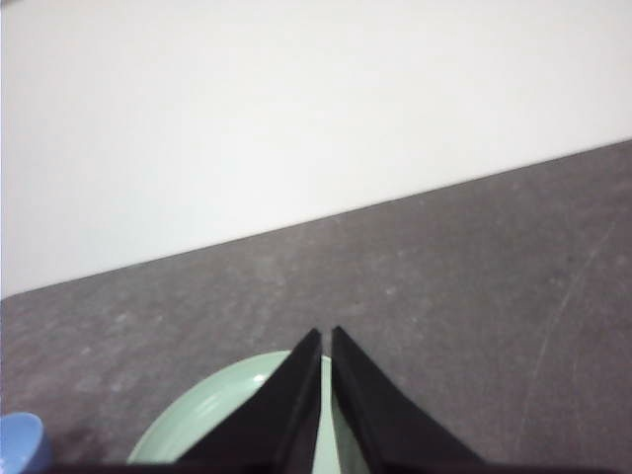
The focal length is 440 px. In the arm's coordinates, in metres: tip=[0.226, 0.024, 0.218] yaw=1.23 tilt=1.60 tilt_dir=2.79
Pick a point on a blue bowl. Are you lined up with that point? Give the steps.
Blue bowl: pixel (23, 440)
Going straight down, the gripper lands: below the image
Error right in the image ≈ -0.347 m
Error up in the image ≈ 0.220 m
Image right, in the arm's axes = (cos(yaw), sin(yaw)) = (cos(1.23), sin(1.23)) = (0.334, 0.942)
Image up, in the arm's axes = (-sin(yaw), cos(yaw)) = (-0.942, 0.334)
Move = error right × image right + error up × image up = -0.347 × (0.334, 0.942) + 0.220 × (-0.942, 0.334) = (-0.323, -0.253) m
Target = tip + move = (0.226, 0.024) + (-0.323, -0.253) = (-0.097, -0.229) m
Length of the move = √((-0.323)² + (-0.253)²) = 0.410 m
Lined up (within 0.02 m)? 0.410 ≥ 0.02, so no
